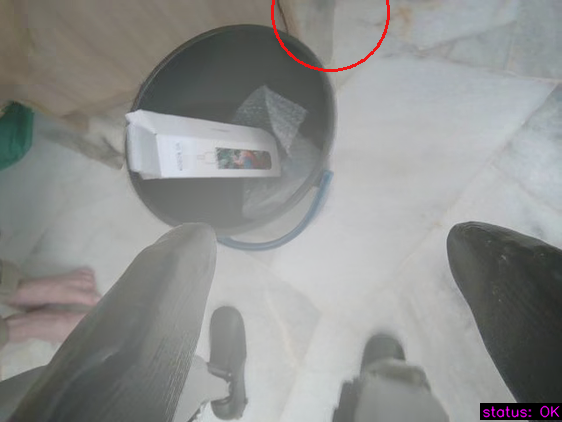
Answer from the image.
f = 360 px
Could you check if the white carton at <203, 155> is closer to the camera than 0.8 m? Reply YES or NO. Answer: YES
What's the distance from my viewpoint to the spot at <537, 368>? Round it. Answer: 0.07 m.
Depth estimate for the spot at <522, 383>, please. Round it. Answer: Depth: 0.07 m.
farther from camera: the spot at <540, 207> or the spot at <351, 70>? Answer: The spot at <351, 70> lies farther out.
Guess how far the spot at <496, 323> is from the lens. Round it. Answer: Looks like 0.08 m.
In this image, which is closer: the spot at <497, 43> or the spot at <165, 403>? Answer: The spot at <165, 403> is closer.
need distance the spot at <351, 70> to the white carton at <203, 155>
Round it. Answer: Estimated: 0.37 m.
